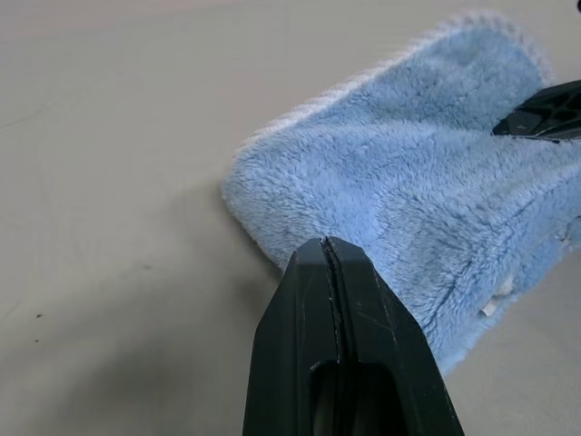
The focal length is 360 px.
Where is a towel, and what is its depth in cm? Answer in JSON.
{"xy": [390, 165], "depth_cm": 14.2}
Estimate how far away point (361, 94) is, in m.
0.15
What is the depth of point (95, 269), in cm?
15.8
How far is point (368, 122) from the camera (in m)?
0.15
